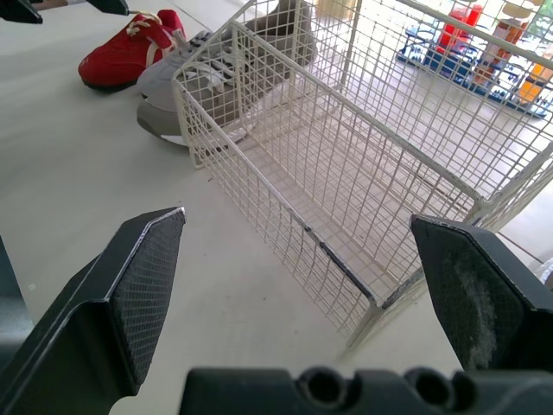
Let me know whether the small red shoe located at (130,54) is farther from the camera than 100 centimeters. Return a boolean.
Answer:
false
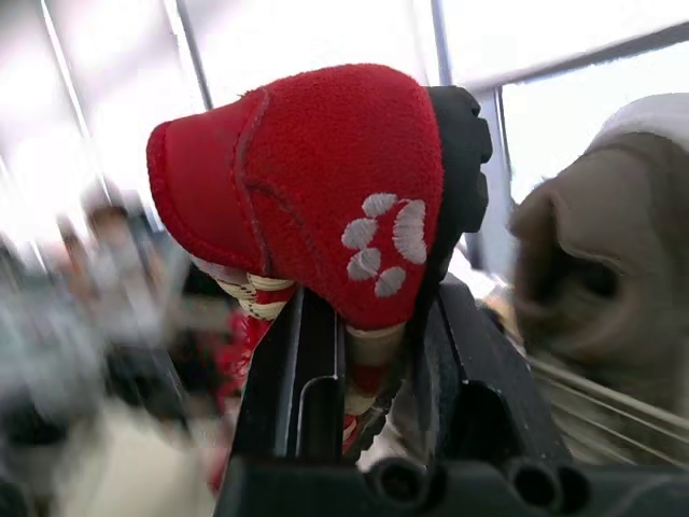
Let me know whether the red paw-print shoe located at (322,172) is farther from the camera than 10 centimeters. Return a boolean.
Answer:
false
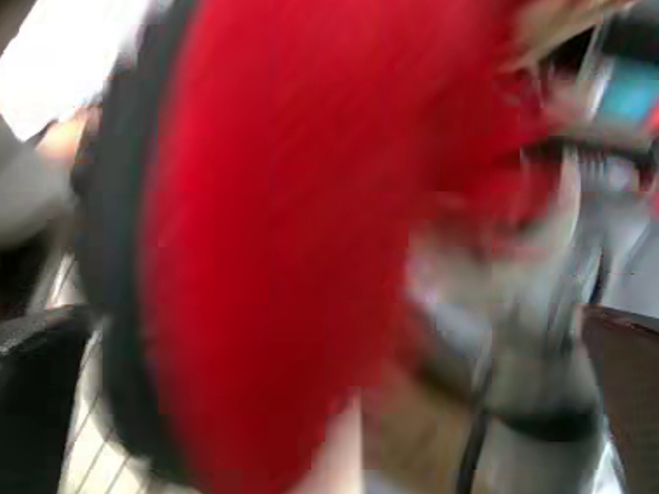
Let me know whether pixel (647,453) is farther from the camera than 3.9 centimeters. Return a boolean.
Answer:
true
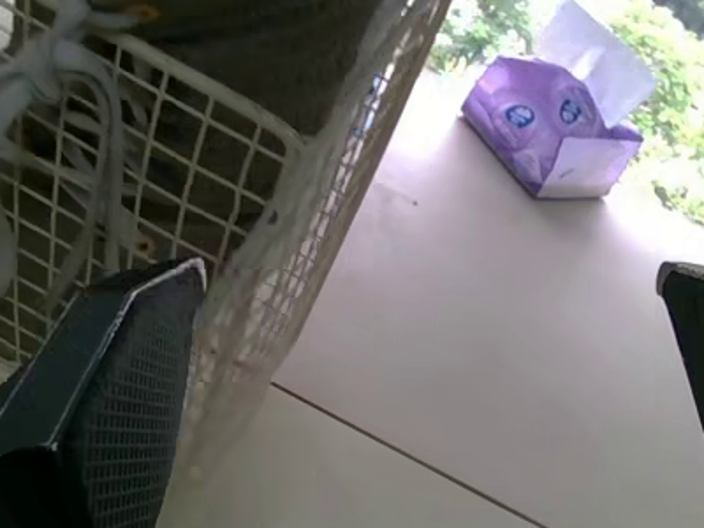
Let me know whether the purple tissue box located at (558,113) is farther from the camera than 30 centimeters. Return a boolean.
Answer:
true
